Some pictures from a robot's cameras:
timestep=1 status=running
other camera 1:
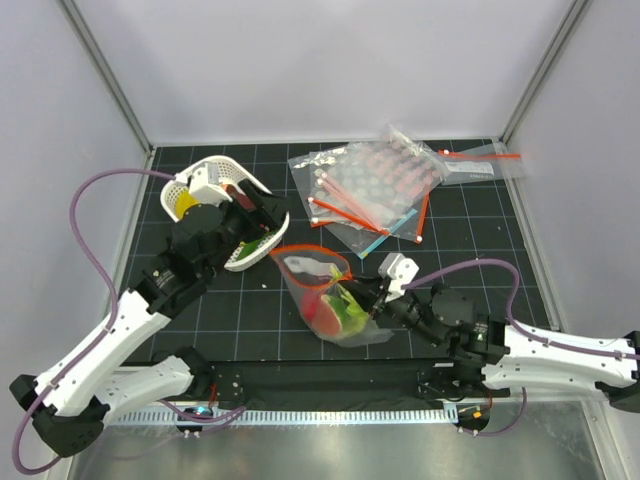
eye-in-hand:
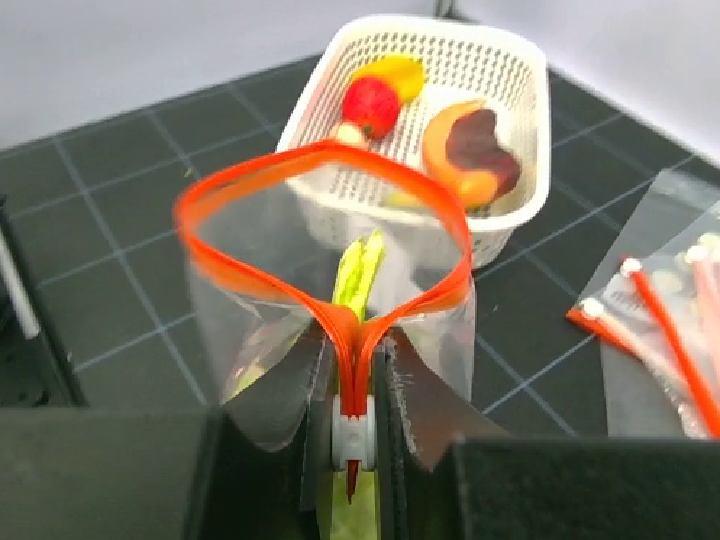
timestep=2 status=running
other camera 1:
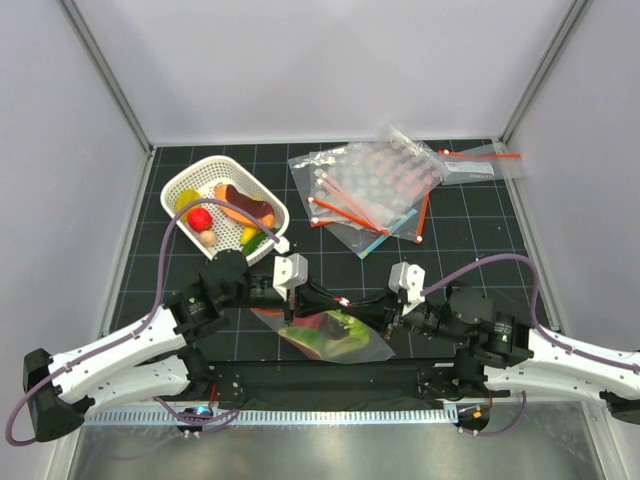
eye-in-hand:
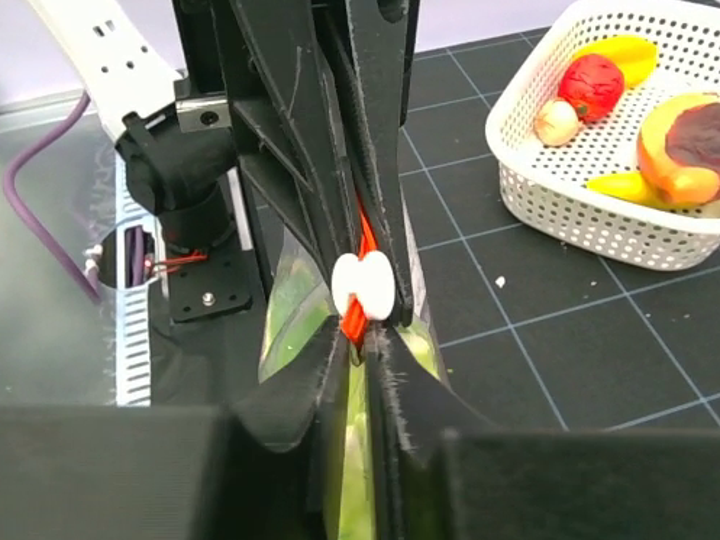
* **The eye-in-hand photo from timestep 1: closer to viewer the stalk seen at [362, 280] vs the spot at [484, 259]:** the stalk seen at [362, 280]
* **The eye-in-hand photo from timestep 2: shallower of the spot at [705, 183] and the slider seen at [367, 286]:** the slider seen at [367, 286]
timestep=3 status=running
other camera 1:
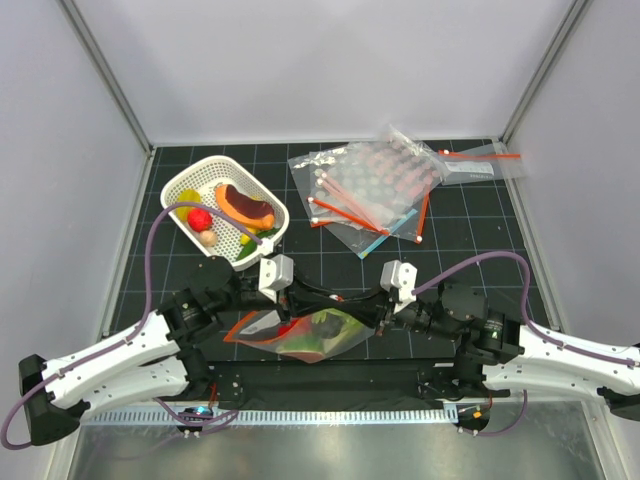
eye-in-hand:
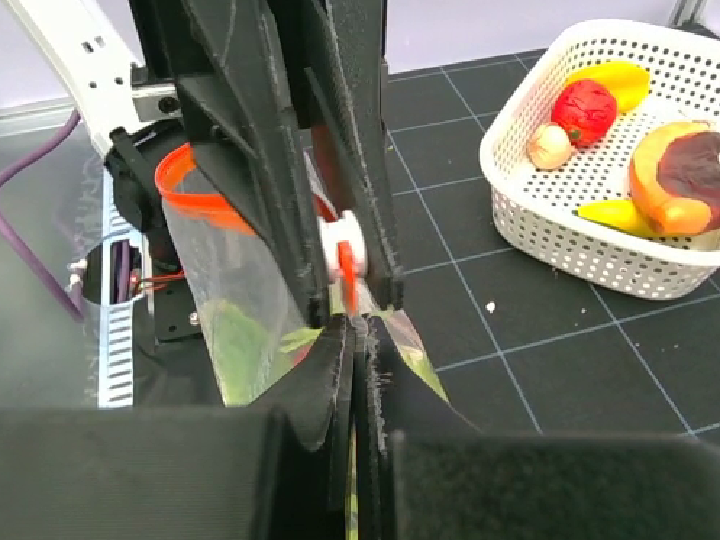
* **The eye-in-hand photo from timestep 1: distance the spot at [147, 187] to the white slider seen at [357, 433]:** 539 mm
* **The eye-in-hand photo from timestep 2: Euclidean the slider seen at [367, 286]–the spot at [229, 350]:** 350 mm
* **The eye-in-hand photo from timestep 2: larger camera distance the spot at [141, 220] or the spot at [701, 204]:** the spot at [141, 220]
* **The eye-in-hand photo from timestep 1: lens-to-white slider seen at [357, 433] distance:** 111 mm
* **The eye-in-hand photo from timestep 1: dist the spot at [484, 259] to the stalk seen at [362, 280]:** 378 mm
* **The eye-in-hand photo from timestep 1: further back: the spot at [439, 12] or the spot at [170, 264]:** the spot at [439, 12]
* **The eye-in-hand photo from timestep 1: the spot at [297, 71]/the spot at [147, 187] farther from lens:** the spot at [297, 71]
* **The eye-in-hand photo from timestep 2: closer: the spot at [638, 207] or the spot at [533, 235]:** the spot at [638, 207]
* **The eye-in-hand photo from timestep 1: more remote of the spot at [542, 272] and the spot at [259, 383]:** the spot at [542, 272]
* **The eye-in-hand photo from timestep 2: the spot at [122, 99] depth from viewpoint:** 414 mm
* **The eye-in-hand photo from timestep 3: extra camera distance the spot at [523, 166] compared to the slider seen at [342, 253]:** 473 mm
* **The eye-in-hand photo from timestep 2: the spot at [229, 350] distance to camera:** 466 mm
